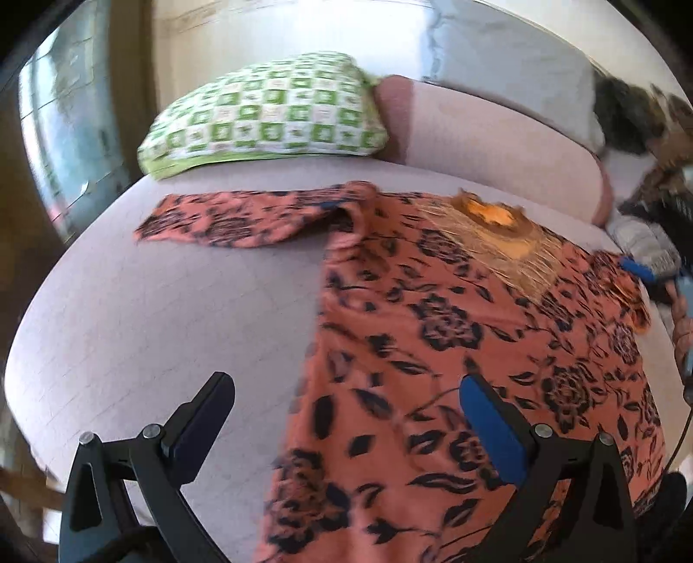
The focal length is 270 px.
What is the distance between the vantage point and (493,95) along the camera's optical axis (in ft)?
1.56

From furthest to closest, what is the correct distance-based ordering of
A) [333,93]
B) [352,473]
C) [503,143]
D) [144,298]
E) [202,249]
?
[503,143] > [333,93] > [202,249] > [144,298] > [352,473]

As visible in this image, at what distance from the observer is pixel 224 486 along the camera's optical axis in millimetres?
135

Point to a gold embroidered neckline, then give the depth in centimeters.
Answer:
(494, 225), 36.2 centimeters

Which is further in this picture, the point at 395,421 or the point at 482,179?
the point at 482,179

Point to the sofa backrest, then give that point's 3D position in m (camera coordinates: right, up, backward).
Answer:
(498, 143), at (0.379, 0.366, -0.494)

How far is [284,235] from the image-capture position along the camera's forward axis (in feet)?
0.88

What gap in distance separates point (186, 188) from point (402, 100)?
1.656 feet

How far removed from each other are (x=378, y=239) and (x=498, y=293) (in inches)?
6.01

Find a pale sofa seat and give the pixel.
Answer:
[172, 312]

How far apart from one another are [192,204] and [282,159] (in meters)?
0.21

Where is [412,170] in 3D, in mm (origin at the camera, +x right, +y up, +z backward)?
(147, 265, -516)

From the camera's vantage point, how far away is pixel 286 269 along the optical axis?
26.6 centimetres

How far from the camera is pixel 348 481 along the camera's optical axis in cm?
13.3

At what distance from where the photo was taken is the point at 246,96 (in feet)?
1.22

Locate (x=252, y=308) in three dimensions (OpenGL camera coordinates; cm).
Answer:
(-8.1, -1.3, -22.9)

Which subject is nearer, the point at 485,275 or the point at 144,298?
the point at 144,298

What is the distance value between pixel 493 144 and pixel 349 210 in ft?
1.74

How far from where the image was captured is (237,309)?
8.95 inches

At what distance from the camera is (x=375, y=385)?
0.18 m
